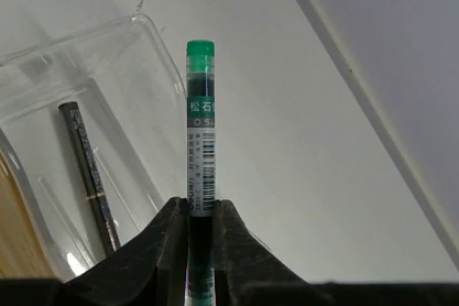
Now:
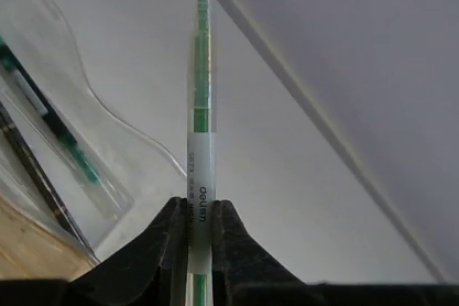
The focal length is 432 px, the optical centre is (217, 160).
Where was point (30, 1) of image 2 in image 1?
[147, 56]
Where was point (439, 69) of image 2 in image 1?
out of view
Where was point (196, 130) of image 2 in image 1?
moved
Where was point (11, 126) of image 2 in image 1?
[100, 194]
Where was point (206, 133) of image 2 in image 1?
moved
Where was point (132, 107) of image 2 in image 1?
[237, 188]
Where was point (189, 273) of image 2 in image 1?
moved
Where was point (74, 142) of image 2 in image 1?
hidden
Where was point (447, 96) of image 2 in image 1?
out of view
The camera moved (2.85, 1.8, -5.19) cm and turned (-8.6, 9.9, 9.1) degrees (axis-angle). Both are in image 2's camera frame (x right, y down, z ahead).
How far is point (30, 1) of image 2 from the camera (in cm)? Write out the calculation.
Same point in image 1: (147, 56)
Lens distortion: small
Corrected for the turn = (147, 56) rotated by (8.6, -9.9, -9.1) degrees = (39, -3)
Disparity in x = 39 - 30 = 9 px, too small to triangulate
Estimated depth ≈ 27.8 cm
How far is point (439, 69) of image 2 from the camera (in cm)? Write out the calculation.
Same point in image 1: out of view, so can't triangulate
Estimated depth ≈ 40.8 cm
